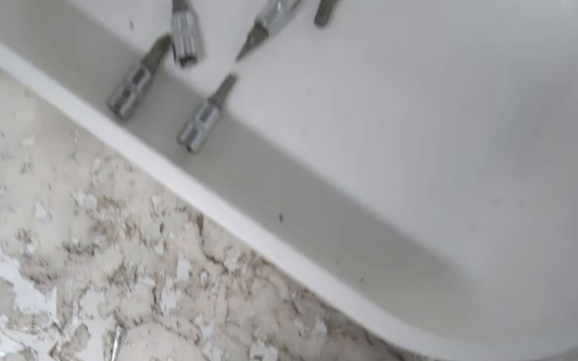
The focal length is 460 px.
Measured from the camera, the spot at pixel <229, 120> is 19 centimeters away.
From the lens, the spot at pixel <283, 341> is about 18 centimeters away.
A straight line from the spot at pixel <253, 117> to the spot at pixel <229, 120> would be 1 centimeter long.
Taking depth into account, the spot at pixel <425, 261> and the spot at pixel <463, 105> are 6 centimeters apart.
